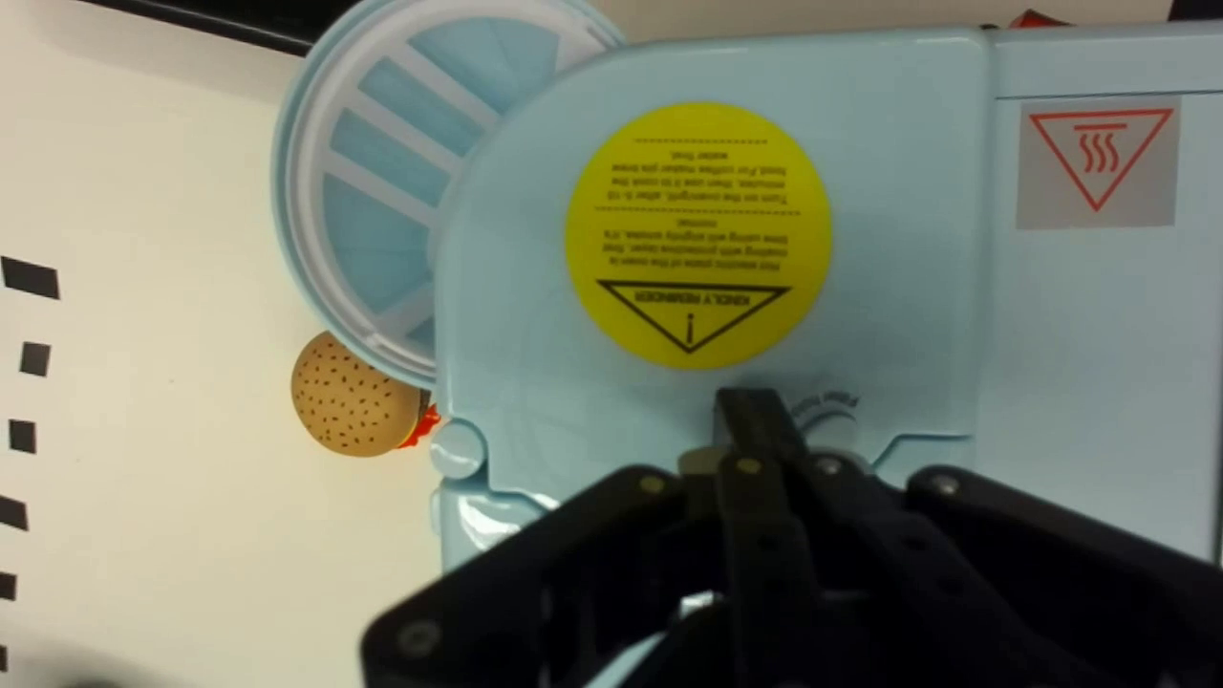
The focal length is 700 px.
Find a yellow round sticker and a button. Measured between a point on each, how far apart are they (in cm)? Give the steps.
Yellow round sticker: at (697, 235), depth ≈ 17.3 cm
Button: at (829, 431), depth ≈ 17.3 cm
Gap across the image ≈ 5.9 cm
Depth gap = 17.3 - 17.3 = 0.0 cm
Straight-line distance = √(gap across the image² + depth gap²) = √(5.9² + 0.0²) = 5.9 cm
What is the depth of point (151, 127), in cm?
40.4
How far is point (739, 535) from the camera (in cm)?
10.0
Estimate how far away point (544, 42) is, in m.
0.200
